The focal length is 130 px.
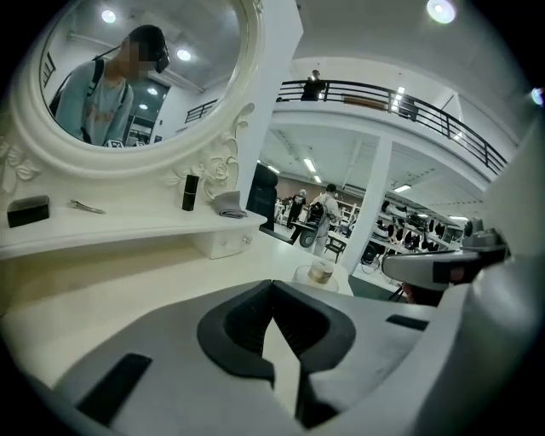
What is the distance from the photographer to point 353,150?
2483 millimetres

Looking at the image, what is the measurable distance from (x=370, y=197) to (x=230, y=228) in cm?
218.9

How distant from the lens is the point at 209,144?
25.7 cm

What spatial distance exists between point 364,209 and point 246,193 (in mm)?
1991

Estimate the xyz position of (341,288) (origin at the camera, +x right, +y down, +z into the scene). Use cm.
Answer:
(17.4, 17.6, 27.4)

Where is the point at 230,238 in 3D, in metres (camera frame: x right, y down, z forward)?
(-0.090, 0.044, 0.273)

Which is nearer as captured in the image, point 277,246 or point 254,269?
point 254,269

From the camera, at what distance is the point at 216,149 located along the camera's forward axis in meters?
0.285

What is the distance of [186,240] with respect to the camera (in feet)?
0.928

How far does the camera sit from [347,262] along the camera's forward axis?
1.928 m

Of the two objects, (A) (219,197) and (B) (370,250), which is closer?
(A) (219,197)

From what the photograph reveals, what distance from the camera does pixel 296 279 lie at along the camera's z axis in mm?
160

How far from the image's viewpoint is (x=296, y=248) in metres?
0.469

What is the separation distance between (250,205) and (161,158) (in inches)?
31.65

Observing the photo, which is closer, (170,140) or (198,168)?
(170,140)

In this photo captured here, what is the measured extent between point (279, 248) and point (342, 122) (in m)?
2.491

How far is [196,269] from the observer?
0.700 feet
